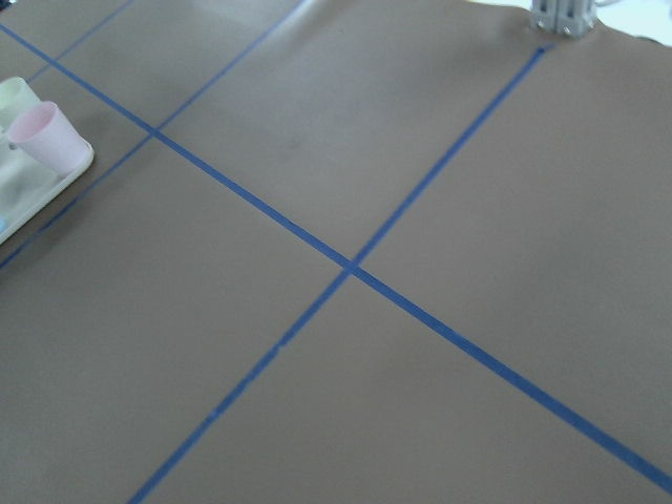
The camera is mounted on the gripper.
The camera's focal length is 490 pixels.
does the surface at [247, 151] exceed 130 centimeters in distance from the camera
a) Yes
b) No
b)
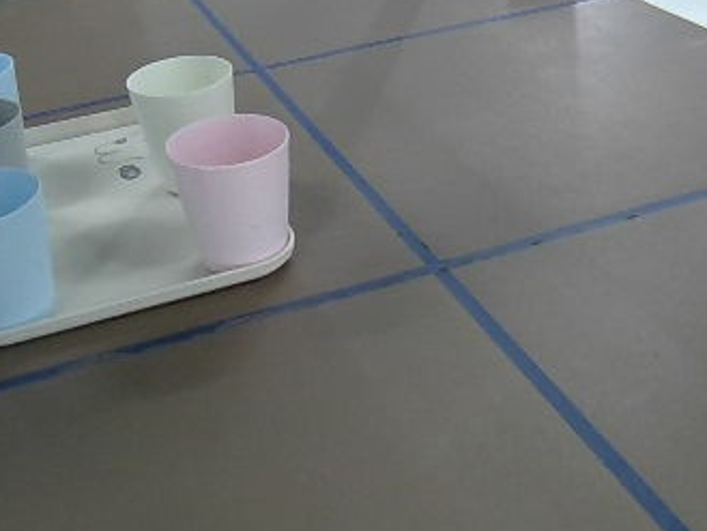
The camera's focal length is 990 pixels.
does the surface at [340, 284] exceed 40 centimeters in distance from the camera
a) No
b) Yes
b)
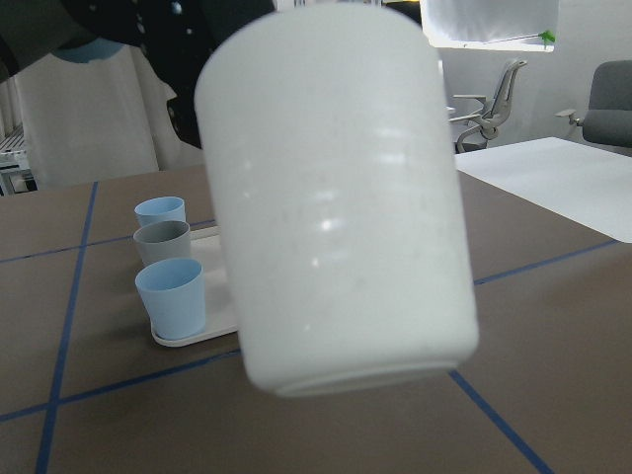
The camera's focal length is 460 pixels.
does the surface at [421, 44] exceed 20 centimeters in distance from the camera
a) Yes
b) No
b)
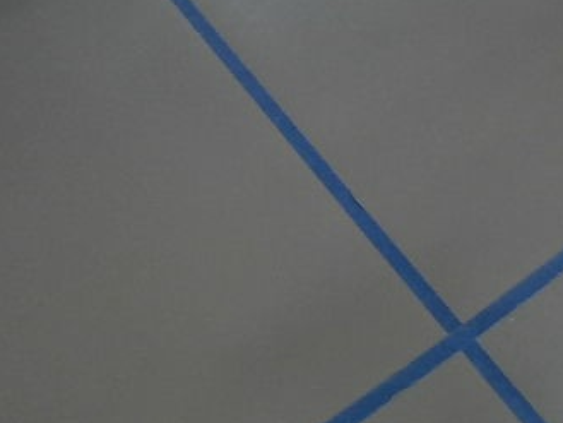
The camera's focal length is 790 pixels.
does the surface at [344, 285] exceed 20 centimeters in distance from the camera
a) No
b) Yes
b)
